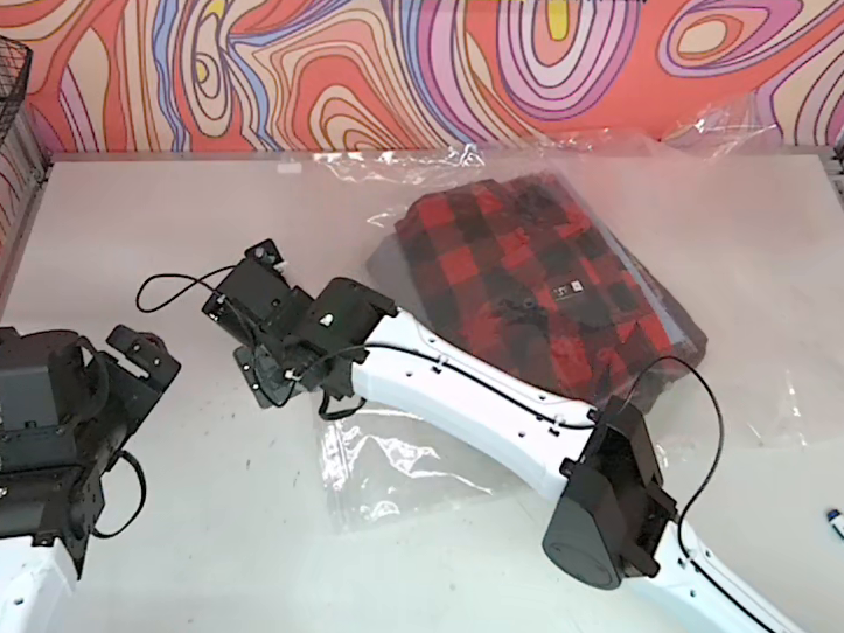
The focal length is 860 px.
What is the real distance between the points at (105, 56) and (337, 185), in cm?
35.6
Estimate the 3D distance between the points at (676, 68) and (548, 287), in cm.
40.8
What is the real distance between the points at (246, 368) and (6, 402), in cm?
27.7
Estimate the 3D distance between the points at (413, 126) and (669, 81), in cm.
36.2
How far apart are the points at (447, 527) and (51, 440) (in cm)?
44.7
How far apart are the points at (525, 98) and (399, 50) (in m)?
0.195
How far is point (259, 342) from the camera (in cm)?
71.8
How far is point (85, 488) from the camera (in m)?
0.582
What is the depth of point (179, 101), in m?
1.200
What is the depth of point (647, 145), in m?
1.164
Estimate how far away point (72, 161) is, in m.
1.261
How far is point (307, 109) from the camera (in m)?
1.206
